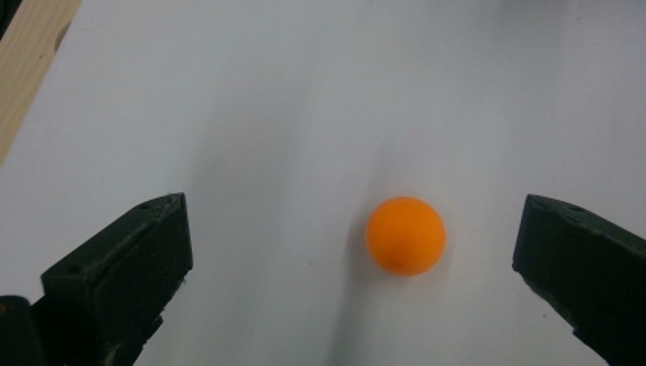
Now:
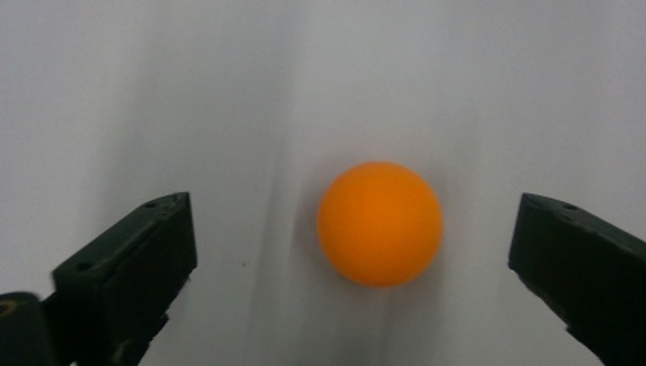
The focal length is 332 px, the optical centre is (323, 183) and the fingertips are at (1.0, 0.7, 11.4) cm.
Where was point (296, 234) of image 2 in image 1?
[347, 244]
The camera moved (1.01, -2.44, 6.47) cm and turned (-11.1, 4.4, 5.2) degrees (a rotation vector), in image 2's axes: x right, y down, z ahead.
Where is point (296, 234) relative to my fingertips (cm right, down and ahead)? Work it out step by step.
In image 1: (347, 244)
Lens distortion: small
Corrected for the turn = (347, 244) rotated by (11.1, -4.4, -5.2) degrees = (324, 178)
Parallax in y = 178 - 234 = -56 px
Pixels from centre = 178 - 183 = -5 px
Depth = (focal length * move down - pixels from centre * move ahead) / parallax = (332 * (-2.44) - (-5) * 6.47) / (-56) = (-810.08 - (-32.35)) / (-56) = -777.73 / (-56) = 13.9 cm
Right of the camera = (x - centre x) * depth / focal length = (296 - 323) * 13.9 / 332 = -1.1 cm
Down from the camera = (y - centre y) * depth / focal length = (234 - 183) * 13.9 / 332 = 2.1 cm
From the fingertips = (right, down, depth) - fingertips = (-1.1, 2.1, 13.9) - (1.0, 0.7, 11.4) = (-2.1, 1.4, 2.5) cm
Between the fingers? no
